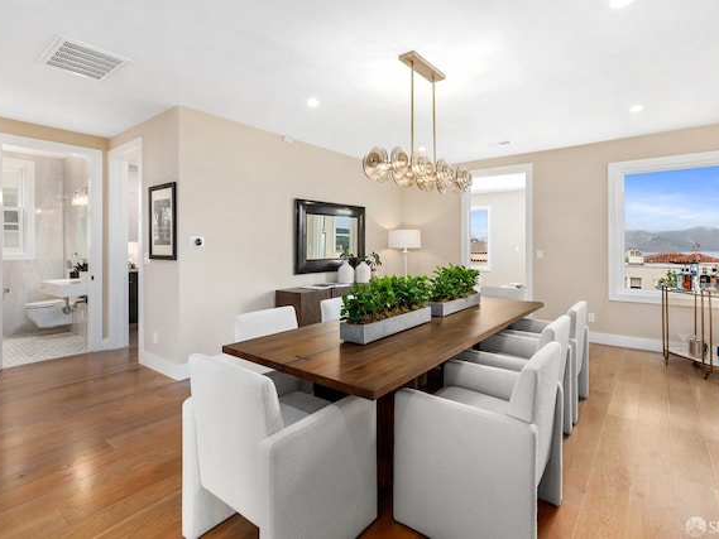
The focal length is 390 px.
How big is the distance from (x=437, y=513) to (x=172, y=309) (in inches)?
119

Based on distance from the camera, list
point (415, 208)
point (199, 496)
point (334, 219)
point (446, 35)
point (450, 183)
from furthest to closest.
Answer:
point (415, 208) > point (334, 219) > point (450, 183) > point (446, 35) > point (199, 496)

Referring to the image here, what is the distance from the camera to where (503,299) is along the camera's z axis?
11.4 ft

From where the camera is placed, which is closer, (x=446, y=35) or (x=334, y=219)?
(x=446, y=35)

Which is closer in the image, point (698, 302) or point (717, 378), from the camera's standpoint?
point (717, 378)

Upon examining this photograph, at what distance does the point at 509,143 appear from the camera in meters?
4.72

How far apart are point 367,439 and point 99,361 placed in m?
3.82

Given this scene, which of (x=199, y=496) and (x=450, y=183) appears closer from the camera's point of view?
(x=199, y=496)

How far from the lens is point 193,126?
365 centimetres

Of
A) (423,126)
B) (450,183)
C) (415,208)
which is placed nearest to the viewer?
(450,183)

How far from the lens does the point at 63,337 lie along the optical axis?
5.27 m

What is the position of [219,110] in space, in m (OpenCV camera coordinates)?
(-1.32, -1.50, 3.67)

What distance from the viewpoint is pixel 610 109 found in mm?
3592

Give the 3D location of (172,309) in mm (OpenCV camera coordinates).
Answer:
(-1760, 381, 3677)

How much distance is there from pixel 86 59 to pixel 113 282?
270 cm

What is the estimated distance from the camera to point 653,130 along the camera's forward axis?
13.9 ft

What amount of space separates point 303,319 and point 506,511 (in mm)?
3002

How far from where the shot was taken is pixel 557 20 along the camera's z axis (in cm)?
223

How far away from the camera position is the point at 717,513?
1743 millimetres

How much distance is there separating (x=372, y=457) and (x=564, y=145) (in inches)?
185

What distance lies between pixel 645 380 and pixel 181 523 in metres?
3.79

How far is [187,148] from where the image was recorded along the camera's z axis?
11.8 feet

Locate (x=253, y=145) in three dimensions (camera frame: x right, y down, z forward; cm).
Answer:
(-114, -133, 418)
